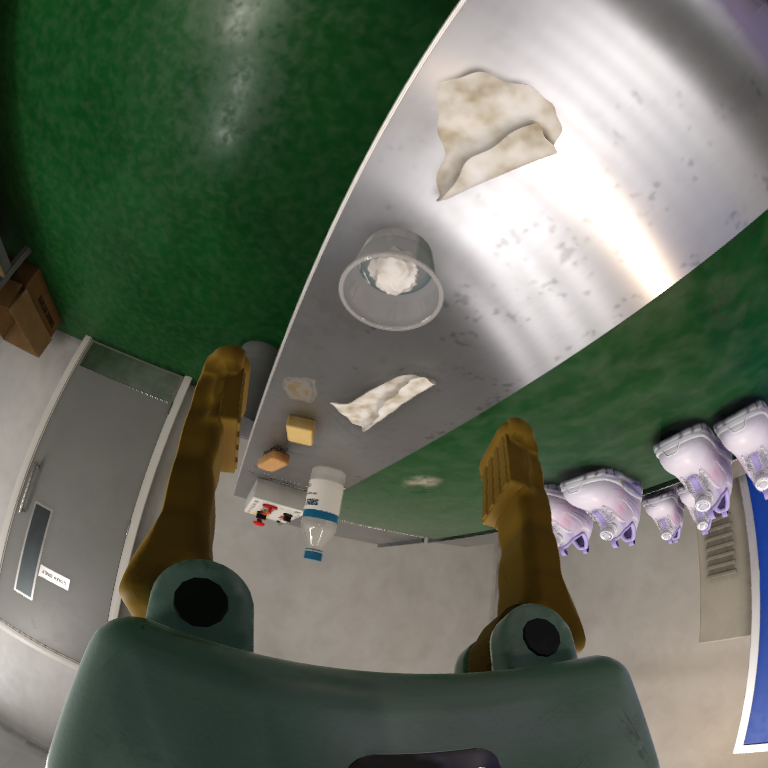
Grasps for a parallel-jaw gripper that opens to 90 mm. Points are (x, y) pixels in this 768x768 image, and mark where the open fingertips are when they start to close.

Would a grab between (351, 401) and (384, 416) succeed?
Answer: No

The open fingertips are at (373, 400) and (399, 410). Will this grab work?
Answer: Yes

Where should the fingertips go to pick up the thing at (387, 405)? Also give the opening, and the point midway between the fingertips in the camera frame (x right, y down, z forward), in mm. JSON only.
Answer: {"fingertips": [[380, 391], [409, 403]], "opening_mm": 41, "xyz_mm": [13, 16, 417]}

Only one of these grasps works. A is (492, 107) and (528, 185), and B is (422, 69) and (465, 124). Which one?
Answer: A

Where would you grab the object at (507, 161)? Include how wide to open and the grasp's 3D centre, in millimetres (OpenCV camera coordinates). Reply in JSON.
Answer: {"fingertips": [[474, 128], [506, 187]], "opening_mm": 43, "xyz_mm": [63, -131, 171]}

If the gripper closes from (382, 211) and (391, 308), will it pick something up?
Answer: Yes

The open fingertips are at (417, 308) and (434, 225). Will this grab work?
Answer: Yes

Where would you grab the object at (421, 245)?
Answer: [[335, 250], [456, 270]]

